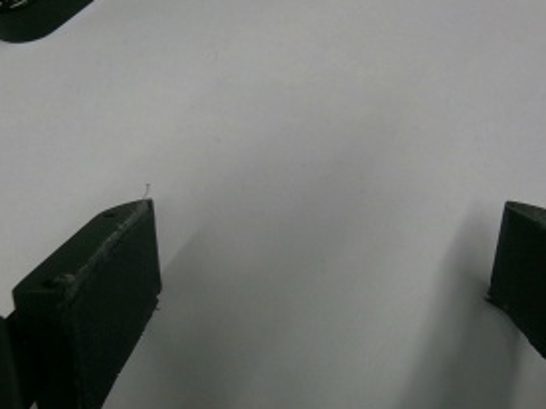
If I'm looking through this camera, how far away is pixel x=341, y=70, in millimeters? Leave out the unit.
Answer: 136
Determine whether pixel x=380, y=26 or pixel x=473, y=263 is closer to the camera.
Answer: pixel x=473, y=263
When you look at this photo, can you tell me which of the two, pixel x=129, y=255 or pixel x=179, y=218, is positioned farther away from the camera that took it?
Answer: pixel x=179, y=218
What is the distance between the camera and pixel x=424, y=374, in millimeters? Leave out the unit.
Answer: 95
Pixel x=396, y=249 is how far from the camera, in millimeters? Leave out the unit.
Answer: 109
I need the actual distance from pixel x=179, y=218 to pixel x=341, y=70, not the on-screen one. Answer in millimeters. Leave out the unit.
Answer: 69
